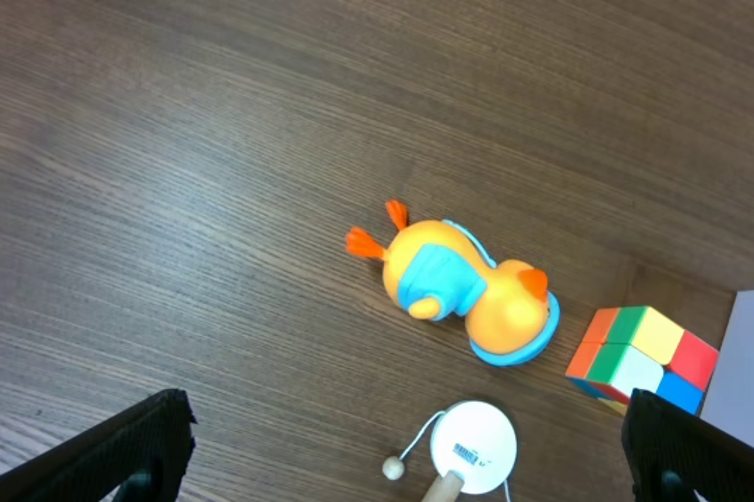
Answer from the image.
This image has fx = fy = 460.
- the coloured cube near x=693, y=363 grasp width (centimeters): 2.3
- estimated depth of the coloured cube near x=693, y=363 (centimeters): 24.1
